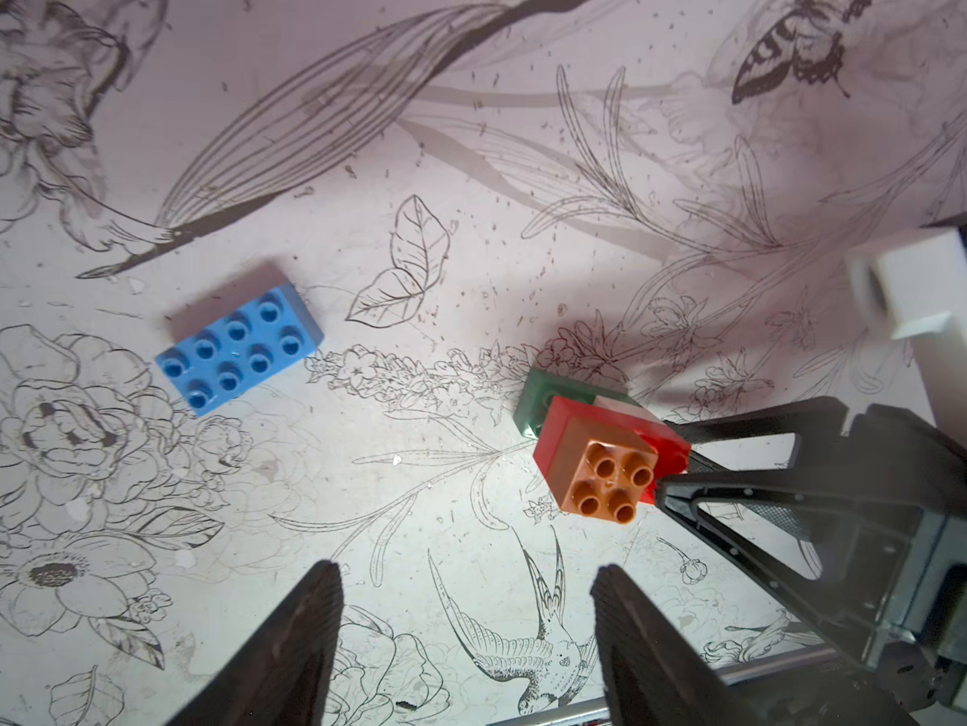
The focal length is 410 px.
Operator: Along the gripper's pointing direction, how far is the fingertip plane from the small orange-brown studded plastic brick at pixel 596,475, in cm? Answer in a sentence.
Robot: Only counting the approach direction, the small orange-brown studded plastic brick at pixel 596,475 is forward of the fingertip plane by 5.7 centimetres.
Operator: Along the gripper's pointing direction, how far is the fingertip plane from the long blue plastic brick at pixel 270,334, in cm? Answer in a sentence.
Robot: Only counting the approach direction, the long blue plastic brick at pixel 270,334 is forward of the fingertip plane by 10.6 centimetres.
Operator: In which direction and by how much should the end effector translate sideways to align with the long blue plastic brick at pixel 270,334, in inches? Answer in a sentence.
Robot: Laterally, the long blue plastic brick at pixel 270,334 lies away from the gripper tips by 3.6 inches to the left.
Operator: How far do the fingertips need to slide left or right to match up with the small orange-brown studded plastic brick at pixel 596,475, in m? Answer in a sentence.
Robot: The left/right gap between the gripper fingers and the small orange-brown studded plastic brick at pixel 596,475 measures 0.047 metres to the right.
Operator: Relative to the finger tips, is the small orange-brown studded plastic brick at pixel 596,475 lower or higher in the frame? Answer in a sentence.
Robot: In the frame, the small orange-brown studded plastic brick at pixel 596,475 appears higher than the finger tips.
